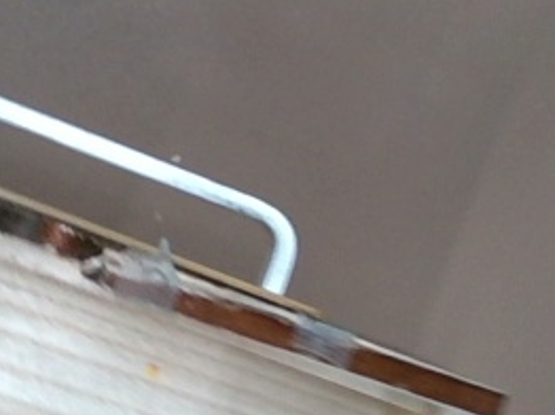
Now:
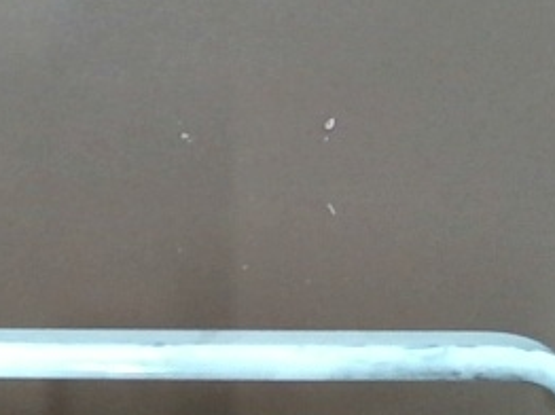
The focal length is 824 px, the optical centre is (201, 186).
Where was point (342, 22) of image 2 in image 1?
[206, 95]
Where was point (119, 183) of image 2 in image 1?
[19, 153]
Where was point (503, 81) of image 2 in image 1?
[299, 169]
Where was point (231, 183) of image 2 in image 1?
[97, 178]
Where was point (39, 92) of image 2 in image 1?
out of view
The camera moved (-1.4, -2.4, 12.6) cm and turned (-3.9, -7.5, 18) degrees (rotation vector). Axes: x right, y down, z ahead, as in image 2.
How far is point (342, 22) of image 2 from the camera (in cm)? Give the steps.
Match in image 1: (206, 95)
Lens distortion: small
Without the rotation = (206, 95) rotated by (3.9, 7.5, -18) degrees = (276, 24)
Disparity in x = 276 − 342 = -66 px
Pixels from centre = 276 − 201 = 75 px
Depth = (focal length × move right − pixels from centre × move ahead) ÷ disparity = (824 × (-1.4) − 75 × 12.6) ÷ (-66) = (-1153.6 − 945) ÷ (-66) = -2098.6 ÷ (-66) = 31.8 cm
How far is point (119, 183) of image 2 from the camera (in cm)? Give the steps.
Match in image 1: (19, 153)
Lens distortion: small
Without the rotation = (19, 153) rotated by (3.9, 7.5, -18) degrees = (118, 139)
Disparity in y = 139 − 183 = -44 px
Pixels from centre = 139 − 186 = -47 px
Depth = (focal length × move down − pixels from centre × move ahead) ÷ disparity = (824 × (-2.4) − (-47) × 12.6) ÷ (-44) = (-1977.6 − (-592.2)) ÷ (-44) = -1385.4 ÷ (-44) = 31.5 cm
